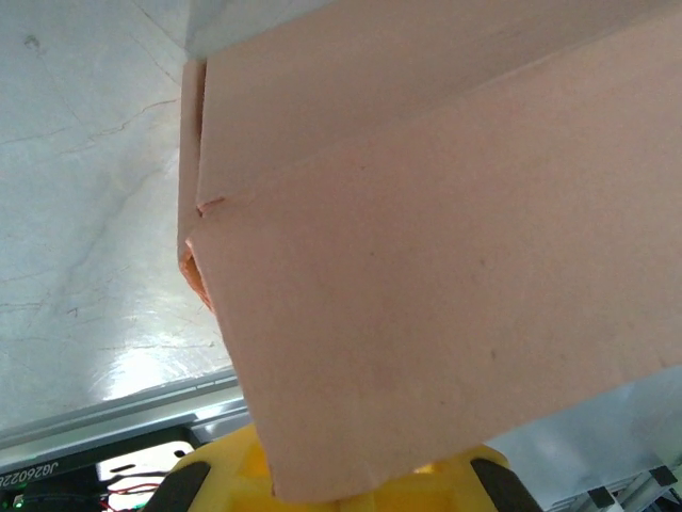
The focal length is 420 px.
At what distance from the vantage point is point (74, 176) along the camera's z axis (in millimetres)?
148

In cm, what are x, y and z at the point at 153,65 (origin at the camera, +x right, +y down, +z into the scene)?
(-5.8, -6.1, 13.2)

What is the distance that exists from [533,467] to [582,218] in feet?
1.872

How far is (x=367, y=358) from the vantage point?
6.0cm

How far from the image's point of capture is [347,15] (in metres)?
0.119

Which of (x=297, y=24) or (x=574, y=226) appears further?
(x=297, y=24)

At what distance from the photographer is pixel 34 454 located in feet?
0.803

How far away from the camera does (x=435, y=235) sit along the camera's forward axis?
61mm

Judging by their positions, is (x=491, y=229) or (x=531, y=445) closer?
(x=491, y=229)

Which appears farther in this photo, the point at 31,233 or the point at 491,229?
the point at 31,233

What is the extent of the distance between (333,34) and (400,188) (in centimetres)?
6.7

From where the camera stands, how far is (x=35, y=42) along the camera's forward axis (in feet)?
0.396

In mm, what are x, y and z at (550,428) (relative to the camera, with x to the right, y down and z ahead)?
(229, 182, 442)

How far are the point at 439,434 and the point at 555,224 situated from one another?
35 millimetres

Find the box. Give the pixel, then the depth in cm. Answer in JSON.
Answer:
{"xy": [426, 236], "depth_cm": 6.1}

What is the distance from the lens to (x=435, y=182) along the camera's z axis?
0.061m

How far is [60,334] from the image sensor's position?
19.3cm

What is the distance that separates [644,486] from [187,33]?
3.121 feet
